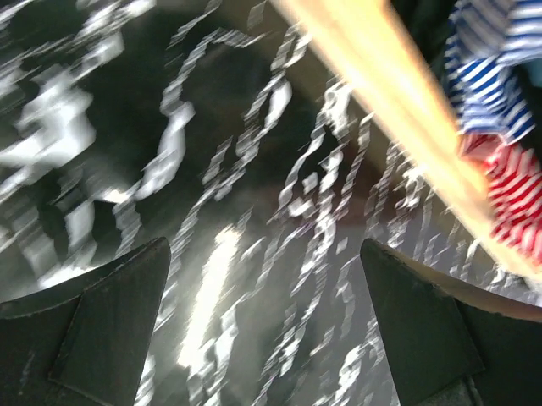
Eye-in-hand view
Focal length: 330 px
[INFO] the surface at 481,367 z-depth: 0.069 m
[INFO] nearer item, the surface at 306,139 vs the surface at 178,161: the surface at 178,161
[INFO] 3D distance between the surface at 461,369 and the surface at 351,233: 0.220 m
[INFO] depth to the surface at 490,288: 0.508 m
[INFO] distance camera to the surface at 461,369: 0.076 m
